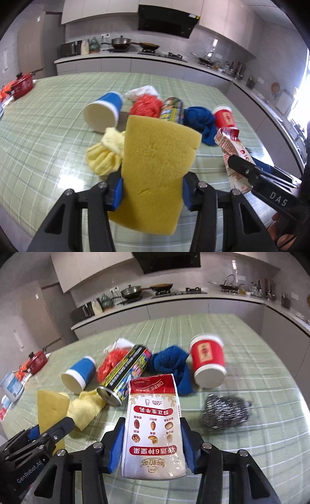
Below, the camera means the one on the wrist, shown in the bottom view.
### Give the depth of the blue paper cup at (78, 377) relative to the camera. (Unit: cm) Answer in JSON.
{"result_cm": 24.1}

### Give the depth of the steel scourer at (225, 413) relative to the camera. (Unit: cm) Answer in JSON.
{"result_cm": 13.2}

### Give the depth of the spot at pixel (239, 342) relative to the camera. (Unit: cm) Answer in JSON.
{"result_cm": 28.9}

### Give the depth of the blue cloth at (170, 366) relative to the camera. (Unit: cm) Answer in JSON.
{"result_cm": 22.8}

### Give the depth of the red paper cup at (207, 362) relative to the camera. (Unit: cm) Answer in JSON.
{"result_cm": 17.6}

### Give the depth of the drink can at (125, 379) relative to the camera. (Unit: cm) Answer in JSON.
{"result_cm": 20.3}

